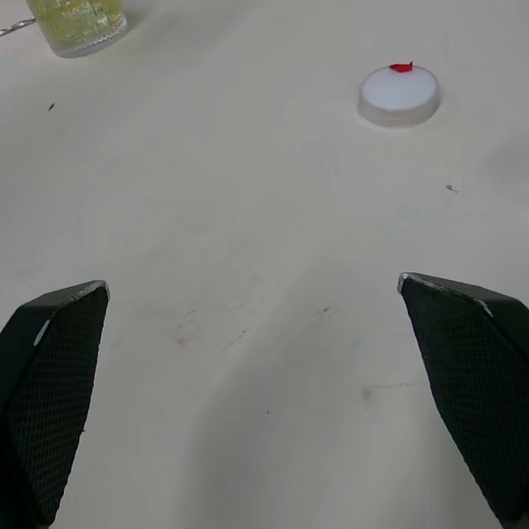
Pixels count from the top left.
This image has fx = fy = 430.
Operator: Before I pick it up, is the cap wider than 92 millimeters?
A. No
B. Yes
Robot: A
